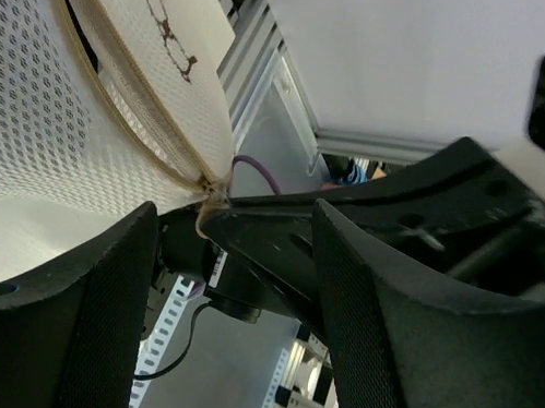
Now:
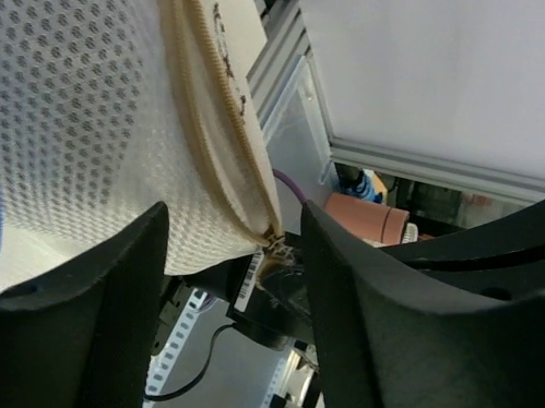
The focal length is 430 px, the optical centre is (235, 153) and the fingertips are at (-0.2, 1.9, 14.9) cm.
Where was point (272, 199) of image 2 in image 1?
[197, 146]
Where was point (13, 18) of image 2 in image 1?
out of view
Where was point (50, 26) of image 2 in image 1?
out of view
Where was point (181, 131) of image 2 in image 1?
[82, 81]
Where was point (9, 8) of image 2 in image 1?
out of view
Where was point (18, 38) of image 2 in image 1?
out of view
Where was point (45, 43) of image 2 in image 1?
out of view
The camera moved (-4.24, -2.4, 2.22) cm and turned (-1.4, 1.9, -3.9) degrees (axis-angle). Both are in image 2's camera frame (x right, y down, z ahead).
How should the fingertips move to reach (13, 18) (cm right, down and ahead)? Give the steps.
Match in image 1: out of view, so can't triangulate
Depth ~ 14.0 cm
Right of the camera = (x - centre x) * depth / focal length = (13 - 235) * 14.0 / 430 = -7.2 cm
Down from the camera = (y - centre y) * depth / focal length = (18 - 153) * 14.0 / 430 = -4.4 cm
Offset = (right, down, depth) - fingertips = (-7.2, -4.4, 14.0) - (-0.2, 1.9, 14.9) = (-7.0, -6.3, -0.9) cm
Would the fingertips close on that exact spot? no
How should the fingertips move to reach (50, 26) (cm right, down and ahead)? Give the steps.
Match in image 1: out of view, so can't triangulate
Depth ~ 13.9 cm
Right of the camera = (x - centre x) * depth / focal length = (50 - 235) * 13.9 / 430 = -6.0 cm
Down from the camera = (y - centre y) * depth / focal length = (26 - 153) * 13.9 / 430 = -4.1 cm
Offset = (right, down, depth) - fingertips = (-6.0, -4.1, 13.9) - (-0.2, 1.9, 14.9) = (-5.8, -6.0, -1.0) cm
Would the fingertips close on that exact spot? no
